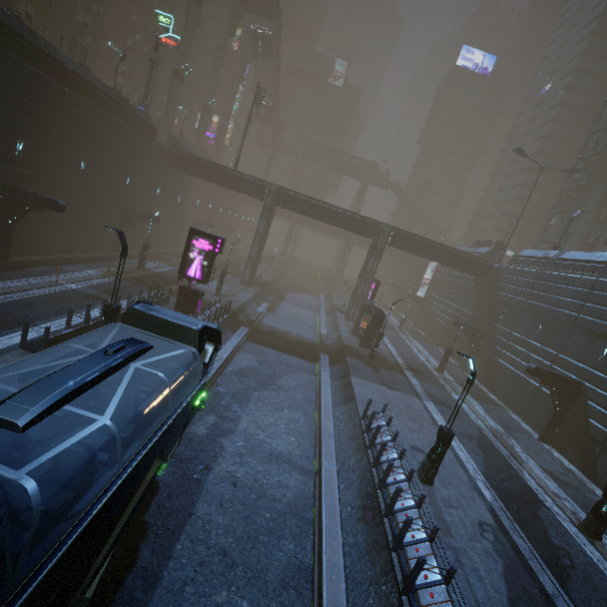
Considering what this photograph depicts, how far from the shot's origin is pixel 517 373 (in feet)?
88.4

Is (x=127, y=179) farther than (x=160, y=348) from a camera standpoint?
Yes

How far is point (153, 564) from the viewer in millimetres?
8193

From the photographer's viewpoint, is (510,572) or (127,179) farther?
(127,179)

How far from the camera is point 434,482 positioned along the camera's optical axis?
1348cm

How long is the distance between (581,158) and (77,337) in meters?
62.5

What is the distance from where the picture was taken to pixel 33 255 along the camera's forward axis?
2415 cm

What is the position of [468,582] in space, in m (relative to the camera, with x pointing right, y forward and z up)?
(4.89, 9.36, -8.24)

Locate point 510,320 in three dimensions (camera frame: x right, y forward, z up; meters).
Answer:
(19.94, 30.38, -1.66)

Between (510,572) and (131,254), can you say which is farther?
(131,254)

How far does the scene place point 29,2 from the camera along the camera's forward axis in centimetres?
2711

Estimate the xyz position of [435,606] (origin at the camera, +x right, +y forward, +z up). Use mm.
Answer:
(3259, 7802, -7443)

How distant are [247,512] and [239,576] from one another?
1.98m

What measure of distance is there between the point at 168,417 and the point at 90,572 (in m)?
2.71

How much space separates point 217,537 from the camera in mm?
9383

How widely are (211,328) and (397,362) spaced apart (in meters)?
22.9

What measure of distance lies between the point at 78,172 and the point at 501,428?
121ft

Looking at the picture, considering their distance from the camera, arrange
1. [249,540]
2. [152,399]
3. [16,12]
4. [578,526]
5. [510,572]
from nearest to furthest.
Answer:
1. [152,399]
2. [249,540]
3. [510,572]
4. [578,526]
5. [16,12]

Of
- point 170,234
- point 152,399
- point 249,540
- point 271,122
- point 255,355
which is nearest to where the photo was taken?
point 152,399

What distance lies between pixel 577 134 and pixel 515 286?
168 ft

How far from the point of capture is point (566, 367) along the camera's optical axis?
2254 centimetres

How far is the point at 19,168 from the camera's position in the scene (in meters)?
21.1

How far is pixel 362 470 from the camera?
1333cm
